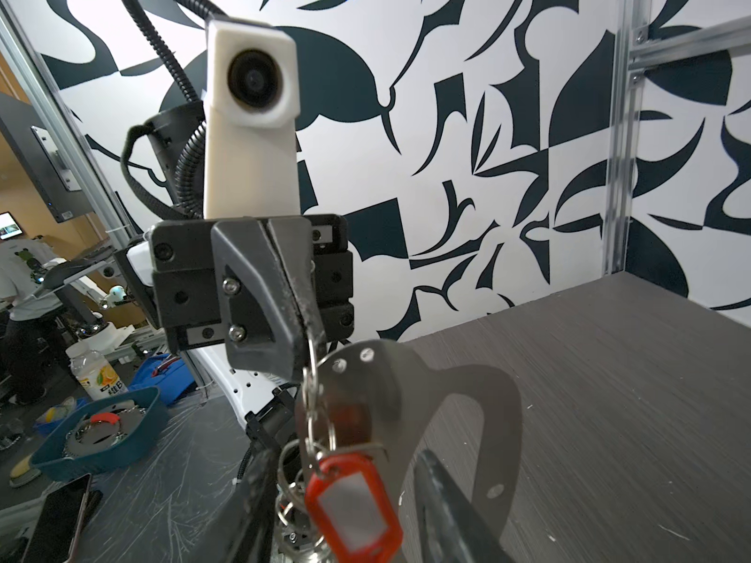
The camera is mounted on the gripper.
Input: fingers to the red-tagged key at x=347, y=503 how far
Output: 1.0 cm.
